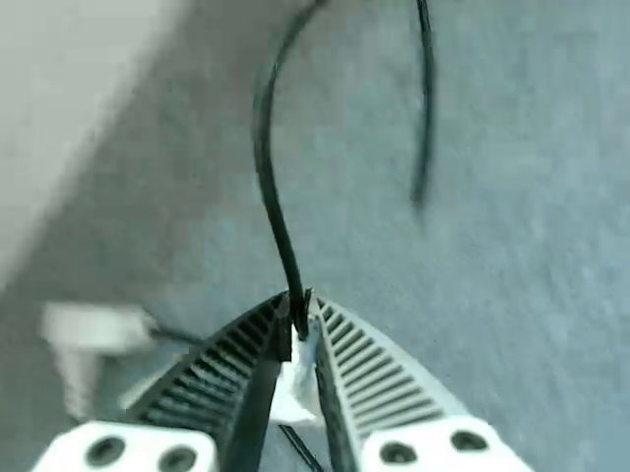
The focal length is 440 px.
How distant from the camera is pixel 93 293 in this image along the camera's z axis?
0.914 feet

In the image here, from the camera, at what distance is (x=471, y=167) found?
0.681 ft

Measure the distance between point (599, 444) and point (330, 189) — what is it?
0.526 feet

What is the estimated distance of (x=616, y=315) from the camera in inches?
7.10

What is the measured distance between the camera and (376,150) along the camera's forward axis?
0.224m

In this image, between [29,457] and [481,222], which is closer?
[481,222]

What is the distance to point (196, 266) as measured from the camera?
0.254 m

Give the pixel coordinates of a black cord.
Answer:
(267, 167)

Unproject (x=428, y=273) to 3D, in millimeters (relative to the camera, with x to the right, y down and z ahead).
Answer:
(53, 17, 209)

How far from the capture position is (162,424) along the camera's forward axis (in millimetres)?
80

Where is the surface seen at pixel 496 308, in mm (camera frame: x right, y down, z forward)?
(80, 31, 197)

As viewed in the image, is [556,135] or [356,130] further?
[356,130]

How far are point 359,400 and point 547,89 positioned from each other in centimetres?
17.6

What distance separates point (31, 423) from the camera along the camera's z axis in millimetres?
283

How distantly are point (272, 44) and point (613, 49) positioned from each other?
0.546 ft

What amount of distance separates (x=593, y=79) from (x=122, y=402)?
0.294 m

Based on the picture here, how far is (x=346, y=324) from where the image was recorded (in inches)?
4.49
